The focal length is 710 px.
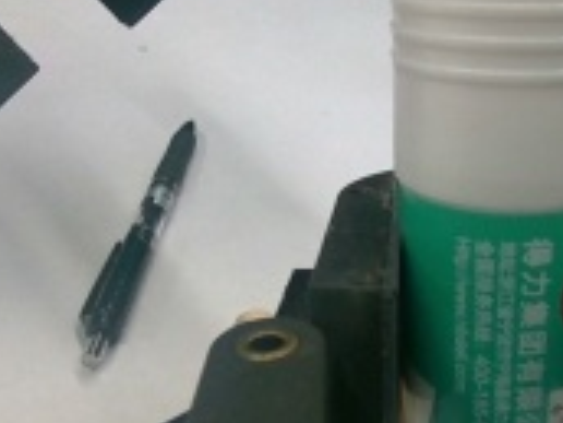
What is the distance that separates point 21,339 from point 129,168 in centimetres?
10.2

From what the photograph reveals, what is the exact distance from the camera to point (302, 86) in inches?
15.64

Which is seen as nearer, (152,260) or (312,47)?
(152,260)

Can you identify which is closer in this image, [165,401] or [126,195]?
[165,401]

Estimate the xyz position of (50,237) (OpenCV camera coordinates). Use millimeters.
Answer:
(-86, 10, 300)

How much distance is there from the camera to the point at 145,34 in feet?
1.49

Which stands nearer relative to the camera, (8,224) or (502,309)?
(502,309)

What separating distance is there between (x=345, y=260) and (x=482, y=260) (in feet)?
0.05

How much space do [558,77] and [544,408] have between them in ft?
0.13

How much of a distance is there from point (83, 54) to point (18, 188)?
13.0cm

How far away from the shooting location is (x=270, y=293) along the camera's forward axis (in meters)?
0.27

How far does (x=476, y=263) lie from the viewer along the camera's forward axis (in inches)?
2.99

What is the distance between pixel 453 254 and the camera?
77mm

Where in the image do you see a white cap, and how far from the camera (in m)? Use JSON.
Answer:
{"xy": [518, 44], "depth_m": 0.068}

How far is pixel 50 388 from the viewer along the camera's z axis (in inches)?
9.45

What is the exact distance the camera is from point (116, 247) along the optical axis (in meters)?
0.29

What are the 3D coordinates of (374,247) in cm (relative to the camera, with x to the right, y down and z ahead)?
(1.1, 0.4, 8.2)

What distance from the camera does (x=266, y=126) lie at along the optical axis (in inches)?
14.40
